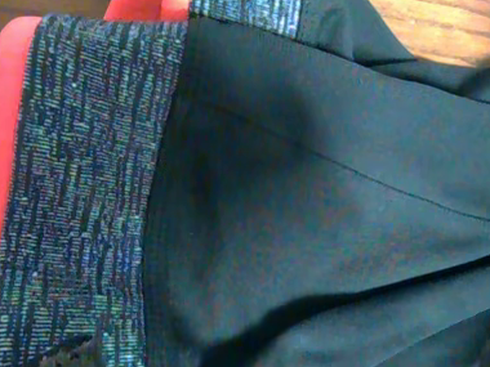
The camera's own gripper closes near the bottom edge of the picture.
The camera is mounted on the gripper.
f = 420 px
**how far forward along the approach axis is the fabric at (409, 205) relative to the finger tips
1: 19.3 centimetres
2: 10.5 centimetres
3: 65.8 centimetres
4: 35.7 centimetres**
2: 10.5 centimetres

**L/R offset to the fabric at (409, 205) from the tips?
1: 5.5 centimetres to the left
2: 5.5 centimetres to the right**
2: 5.5 centimetres to the right

